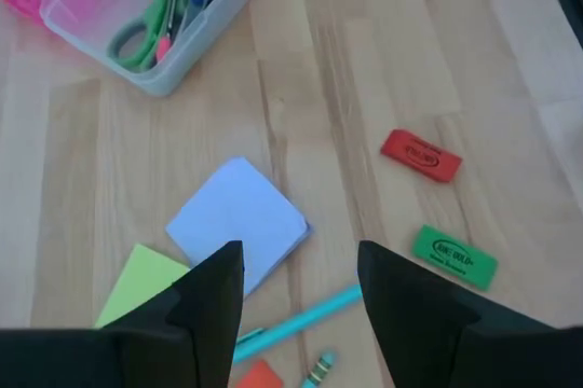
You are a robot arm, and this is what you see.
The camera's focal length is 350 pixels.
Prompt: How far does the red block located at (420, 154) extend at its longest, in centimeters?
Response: 5.0cm

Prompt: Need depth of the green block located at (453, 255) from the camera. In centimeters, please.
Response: 21.1cm

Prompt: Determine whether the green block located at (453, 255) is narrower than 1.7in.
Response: yes

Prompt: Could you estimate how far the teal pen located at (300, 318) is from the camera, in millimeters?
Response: 215mm

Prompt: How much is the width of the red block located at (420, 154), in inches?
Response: 0.8in

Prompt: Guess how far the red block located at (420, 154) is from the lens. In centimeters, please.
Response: 23.4cm

